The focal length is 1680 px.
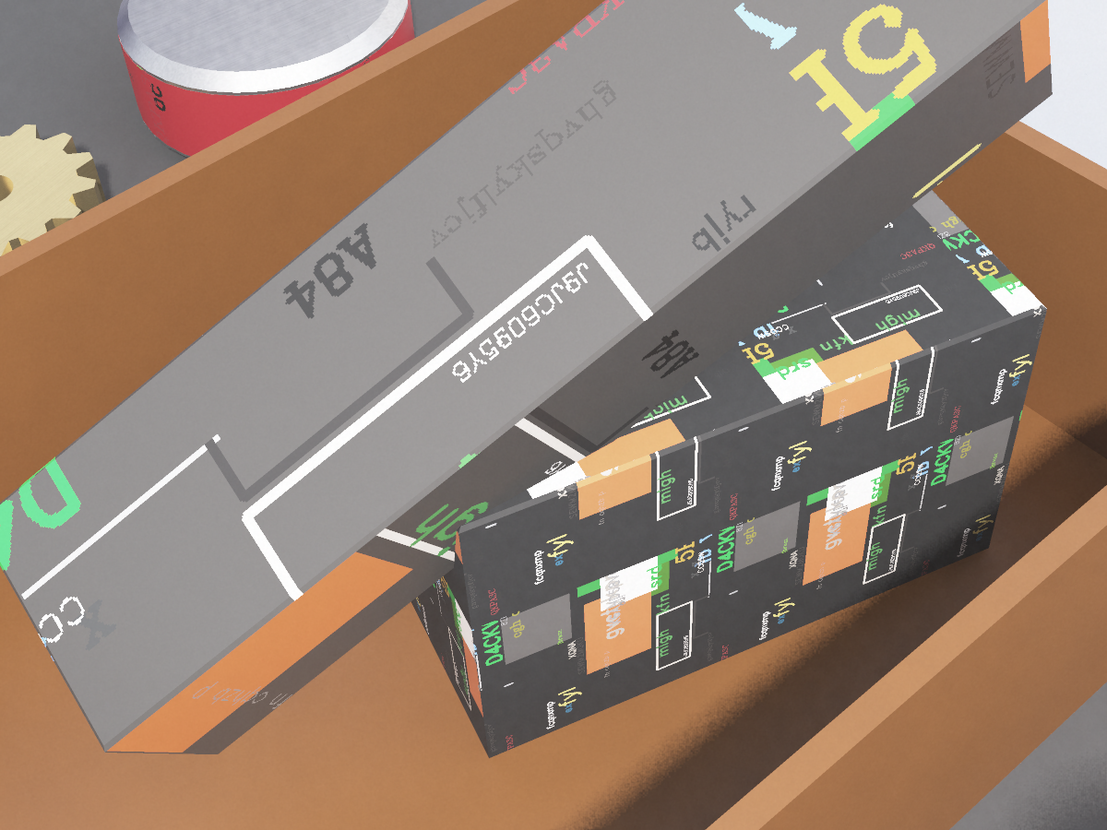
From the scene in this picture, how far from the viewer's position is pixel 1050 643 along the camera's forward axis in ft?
1.017

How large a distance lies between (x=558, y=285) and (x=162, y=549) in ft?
0.264

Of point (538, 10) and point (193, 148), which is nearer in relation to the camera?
point (538, 10)

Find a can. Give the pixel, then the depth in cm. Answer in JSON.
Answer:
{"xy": [244, 57], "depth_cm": 46.4}

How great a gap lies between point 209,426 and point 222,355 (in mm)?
12

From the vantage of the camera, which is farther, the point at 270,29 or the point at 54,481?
the point at 270,29

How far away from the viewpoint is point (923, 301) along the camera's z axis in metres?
0.325

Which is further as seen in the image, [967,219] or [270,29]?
[270,29]

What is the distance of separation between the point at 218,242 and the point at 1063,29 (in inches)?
20.65

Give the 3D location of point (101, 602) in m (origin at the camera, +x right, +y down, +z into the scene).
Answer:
(-0.077, 0.032, 0.284)

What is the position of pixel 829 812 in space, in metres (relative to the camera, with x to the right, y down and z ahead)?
(0.045, 0.066, 0.276)

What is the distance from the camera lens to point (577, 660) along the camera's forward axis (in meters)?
0.337

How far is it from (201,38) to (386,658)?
0.201m

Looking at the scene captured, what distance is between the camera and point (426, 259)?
0.913ft

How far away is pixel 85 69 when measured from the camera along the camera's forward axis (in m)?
0.523

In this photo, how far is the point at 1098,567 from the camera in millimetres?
304

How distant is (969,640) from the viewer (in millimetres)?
277

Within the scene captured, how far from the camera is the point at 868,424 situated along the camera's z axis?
1.062 feet
